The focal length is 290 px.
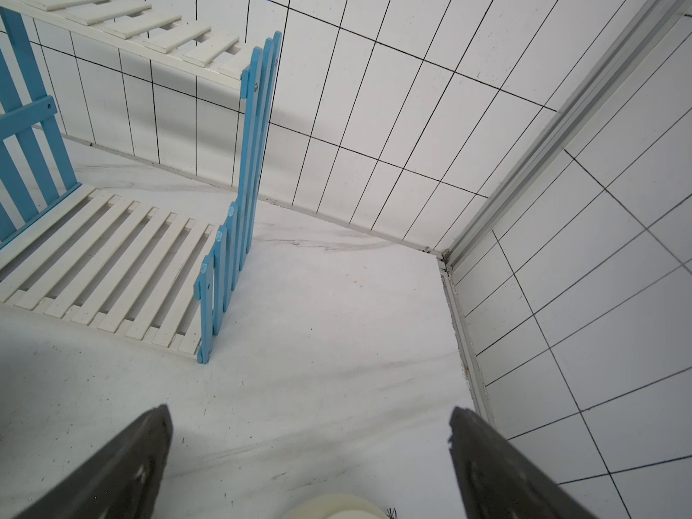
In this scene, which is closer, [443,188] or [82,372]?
[82,372]

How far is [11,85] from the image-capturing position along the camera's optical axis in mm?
279

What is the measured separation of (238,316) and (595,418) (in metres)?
0.450

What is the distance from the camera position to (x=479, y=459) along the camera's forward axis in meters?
0.085

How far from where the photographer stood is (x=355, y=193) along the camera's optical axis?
611mm

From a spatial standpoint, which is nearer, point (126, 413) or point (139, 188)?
point (126, 413)

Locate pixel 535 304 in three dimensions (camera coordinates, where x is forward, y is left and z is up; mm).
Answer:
(490, -287, -65)

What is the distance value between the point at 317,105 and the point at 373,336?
0.373 meters

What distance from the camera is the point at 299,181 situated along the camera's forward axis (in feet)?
1.954

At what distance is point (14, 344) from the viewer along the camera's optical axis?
0.890ft

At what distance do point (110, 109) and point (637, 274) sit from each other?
0.838 m

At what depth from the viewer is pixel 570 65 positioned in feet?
1.528

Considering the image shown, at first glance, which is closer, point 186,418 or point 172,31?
point 172,31

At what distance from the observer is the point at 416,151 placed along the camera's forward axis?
1.806ft

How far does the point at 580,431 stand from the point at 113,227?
2.233ft

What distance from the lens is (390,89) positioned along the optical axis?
48.4 cm

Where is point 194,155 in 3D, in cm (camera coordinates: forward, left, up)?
(55.8, 31.2, 19.9)

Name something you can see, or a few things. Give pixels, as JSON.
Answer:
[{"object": "cream jar", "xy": [333, 505]}]
